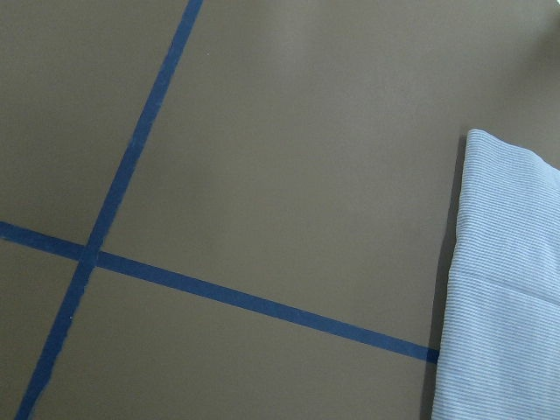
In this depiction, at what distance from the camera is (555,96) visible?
15.96 inches

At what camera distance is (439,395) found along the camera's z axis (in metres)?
0.294

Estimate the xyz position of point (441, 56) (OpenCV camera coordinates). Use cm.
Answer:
(14.8, -14.4, 37.5)

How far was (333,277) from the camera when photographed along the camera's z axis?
29.6cm

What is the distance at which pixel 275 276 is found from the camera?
28.4 cm

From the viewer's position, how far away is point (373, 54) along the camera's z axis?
0.353 m

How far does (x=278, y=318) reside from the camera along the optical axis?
0.912 feet

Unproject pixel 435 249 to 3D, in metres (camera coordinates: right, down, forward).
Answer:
(0.124, 0.030, 0.325)

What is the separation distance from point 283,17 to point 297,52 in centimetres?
3.3

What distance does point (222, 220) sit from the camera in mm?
283

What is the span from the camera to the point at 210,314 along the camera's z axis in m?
0.266

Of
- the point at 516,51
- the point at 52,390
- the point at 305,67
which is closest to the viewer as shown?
the point at 52,390

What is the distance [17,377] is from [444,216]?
0.315 m

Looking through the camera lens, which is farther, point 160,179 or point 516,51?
point 516,51

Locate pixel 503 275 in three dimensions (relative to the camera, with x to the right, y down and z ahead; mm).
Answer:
(182, 51, 332)

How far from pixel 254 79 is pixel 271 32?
4.7cm

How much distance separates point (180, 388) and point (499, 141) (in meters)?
0.330

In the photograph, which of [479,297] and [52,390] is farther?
[479,297]

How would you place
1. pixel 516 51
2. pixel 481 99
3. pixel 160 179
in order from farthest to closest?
1. pixel 516 51
2. pixel 481 99
3. pixel 160 179

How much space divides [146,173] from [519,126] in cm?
33.7

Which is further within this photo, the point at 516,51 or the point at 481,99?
the point at 516,51

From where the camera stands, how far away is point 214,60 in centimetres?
30.9

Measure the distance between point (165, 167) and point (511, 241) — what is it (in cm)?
28.5
